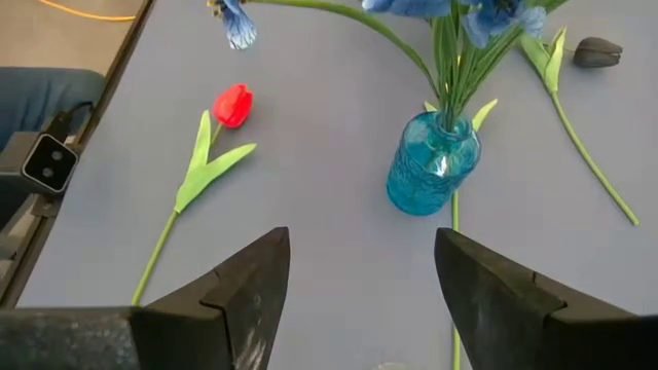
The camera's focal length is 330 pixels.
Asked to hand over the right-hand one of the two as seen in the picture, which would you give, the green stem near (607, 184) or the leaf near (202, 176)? the green stem
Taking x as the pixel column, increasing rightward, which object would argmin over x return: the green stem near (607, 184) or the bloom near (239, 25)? the bloom
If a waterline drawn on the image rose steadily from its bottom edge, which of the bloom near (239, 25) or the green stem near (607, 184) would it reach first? the green stem
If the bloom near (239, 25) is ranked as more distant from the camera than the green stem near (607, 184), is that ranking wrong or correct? wrong
